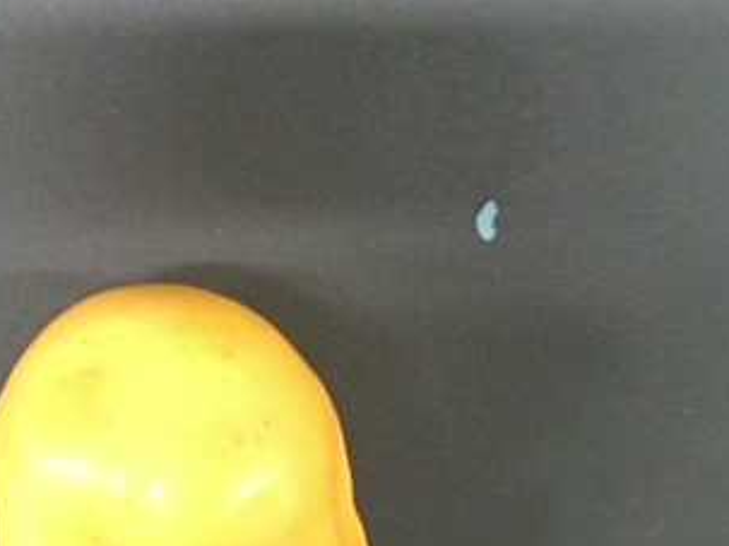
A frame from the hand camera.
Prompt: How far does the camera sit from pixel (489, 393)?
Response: The photo places pixel (489, 393) at a depth of 6.8 inches.

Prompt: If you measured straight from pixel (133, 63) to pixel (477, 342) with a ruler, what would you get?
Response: The actual distance between pixel (133, 63) and pixel (477, 342) is close to 3.0 inches.

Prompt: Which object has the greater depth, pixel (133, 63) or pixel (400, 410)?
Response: For pixel (133, 63) versus pixel (400, 410), the deeper object is pixel (400, 410).

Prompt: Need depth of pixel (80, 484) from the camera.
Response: The photo places pixel (80, 484) at a depth of 4.5 inches.

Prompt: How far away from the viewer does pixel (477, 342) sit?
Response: The camera is separated from pixel (477, 342) by 6.6 inches.

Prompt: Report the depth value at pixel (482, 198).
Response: In this image, the depth of pixel (482, 198) is roughly 6.3 inches.

